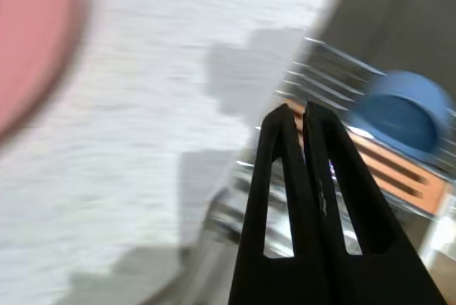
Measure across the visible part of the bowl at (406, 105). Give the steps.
Actual size ≈ 8.8 cm
Endpoints: (386, 144), (422, 76)
Apparent size = √((422 - 386)² + (144 - 76)²) = 77 px
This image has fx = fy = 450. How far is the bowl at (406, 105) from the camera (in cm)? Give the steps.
Depth = focal length × actual size / apparent size = 450 × 8.8 / 77 = 51.4 cm
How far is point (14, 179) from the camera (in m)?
0.229
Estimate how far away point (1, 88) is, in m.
0.239
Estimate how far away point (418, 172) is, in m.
0.512
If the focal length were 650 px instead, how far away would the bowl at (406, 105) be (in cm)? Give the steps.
Depth = focal length × actual size / apparent size = 650 × 8.8 / 77 = 74.3 cm
